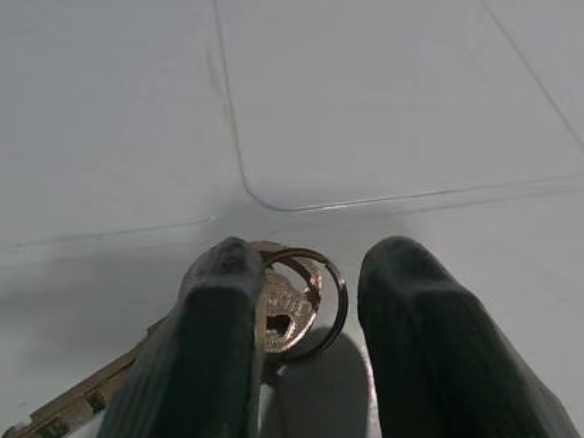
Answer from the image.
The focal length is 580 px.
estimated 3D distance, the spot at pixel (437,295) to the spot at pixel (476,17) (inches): 6.8
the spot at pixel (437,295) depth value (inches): 3.0
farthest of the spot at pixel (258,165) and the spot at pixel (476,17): spot at pixel (476,17)
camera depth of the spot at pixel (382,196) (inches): 5.8
